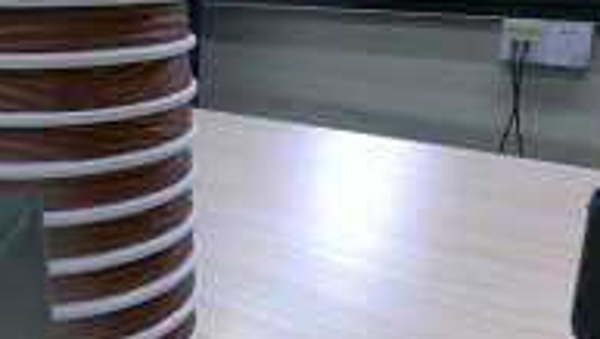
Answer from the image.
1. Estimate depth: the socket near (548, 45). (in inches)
Approximately 55.1 inches.
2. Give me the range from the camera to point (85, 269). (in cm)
It's 17.9 centimetres away.
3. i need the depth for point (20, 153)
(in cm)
It's roughly 16.9 centimetres from the lens.
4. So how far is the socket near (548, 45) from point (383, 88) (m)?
It's about 0.378 metres.
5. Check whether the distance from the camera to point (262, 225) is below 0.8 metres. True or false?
true
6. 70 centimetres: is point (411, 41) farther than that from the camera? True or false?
true
